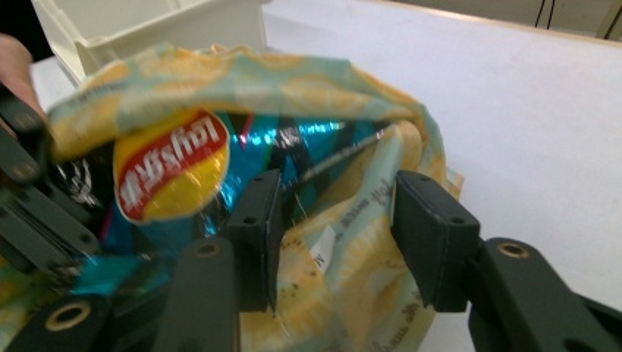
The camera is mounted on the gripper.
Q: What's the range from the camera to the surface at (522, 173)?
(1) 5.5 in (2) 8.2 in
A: (2) 8.2 in
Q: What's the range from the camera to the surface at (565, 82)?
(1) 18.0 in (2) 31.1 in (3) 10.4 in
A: (3) 10.4 in
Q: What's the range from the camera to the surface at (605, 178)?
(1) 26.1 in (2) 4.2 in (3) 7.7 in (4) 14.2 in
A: (3) 7.7 in
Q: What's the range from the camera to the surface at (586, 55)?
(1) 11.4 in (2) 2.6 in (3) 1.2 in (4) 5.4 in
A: (1) 11.4 in
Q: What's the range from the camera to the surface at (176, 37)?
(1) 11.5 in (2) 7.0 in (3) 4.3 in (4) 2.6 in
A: (1) 11.5 in
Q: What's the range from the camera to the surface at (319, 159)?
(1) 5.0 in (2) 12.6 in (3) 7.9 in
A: (1) 5.0 in
